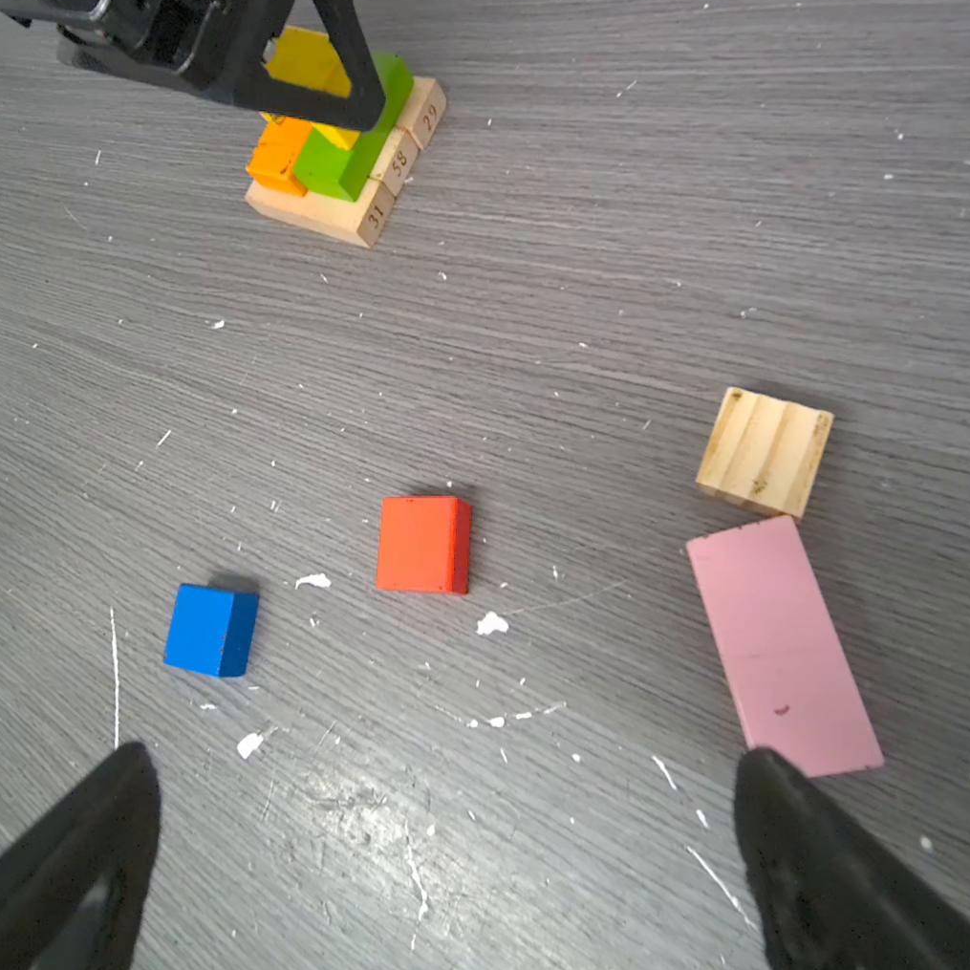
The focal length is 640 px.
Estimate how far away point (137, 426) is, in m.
0.323
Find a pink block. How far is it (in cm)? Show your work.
Location: (800, 706)
Edges: (726, 675), (837, 634)
Span in the image = sqrt((837 - 726)^2 + (675 - 634)^2) = 118 px
Real span ≈ 2.9 cm
Depth = focal length * real span / span in the image = 640 * 2.9 / 118 = 15.7 cm
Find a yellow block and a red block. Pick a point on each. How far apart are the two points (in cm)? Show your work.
Yellow block: pixel (762, 460), depth ≈ 18.3 cm
Red block: pixel (423, 551), depth ≈ 21.9 cm
Offset in the image plane ≈ 10.3 cm
Depth offset = 21.9 - 18.3 = 3.6 cm
Straight-line distance = sqrt(offset in the image plane^2 + depth offset^2) = sqrt(10.3^2 + 3.6^2) = 10.9 cm
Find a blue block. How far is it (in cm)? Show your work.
Location: (213, 614)
Edges: (171, 623), (251, 638)
Span in the image = sqrt((251 - 171)^2 + (638 - 623)^2) = 81 px
Real span ≈ 3.3 cm
Depth = focal length * real span / span in the image = 640 * 3.3 / 81 = 26.1 cm
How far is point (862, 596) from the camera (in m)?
0.175
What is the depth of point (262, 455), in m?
0.283
